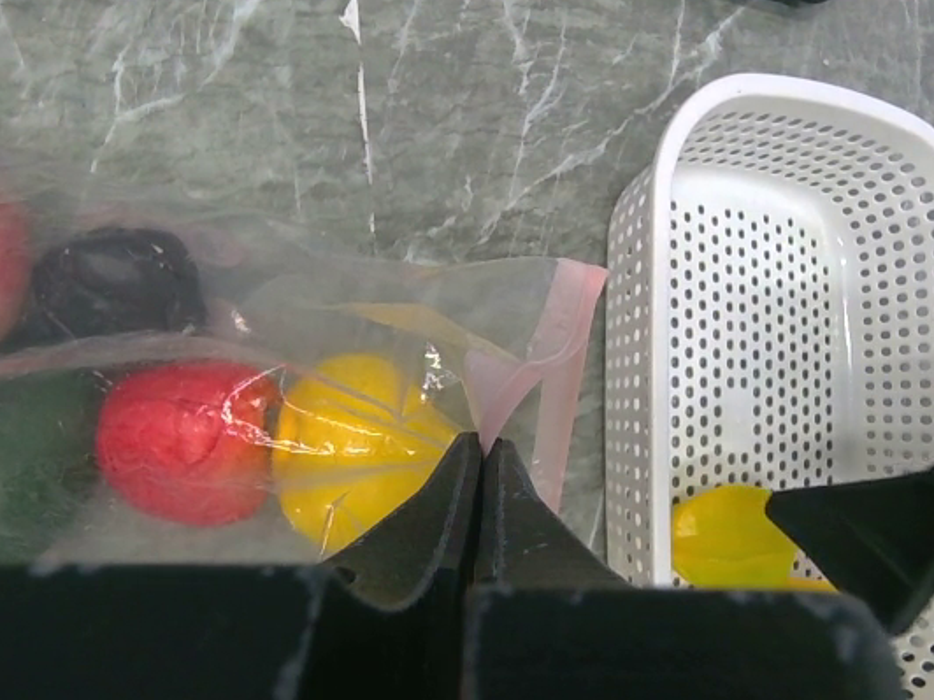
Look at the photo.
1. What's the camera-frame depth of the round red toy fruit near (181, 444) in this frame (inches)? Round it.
Roughly 10in from the viewpoint.
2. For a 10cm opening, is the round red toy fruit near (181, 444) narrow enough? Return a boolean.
true
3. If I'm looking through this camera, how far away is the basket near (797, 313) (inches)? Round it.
It's 18in away.
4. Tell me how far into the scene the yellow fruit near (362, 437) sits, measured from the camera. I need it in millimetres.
Estimated at 252mm.
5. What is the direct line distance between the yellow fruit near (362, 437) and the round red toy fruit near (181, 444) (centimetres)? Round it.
Around 6cm.
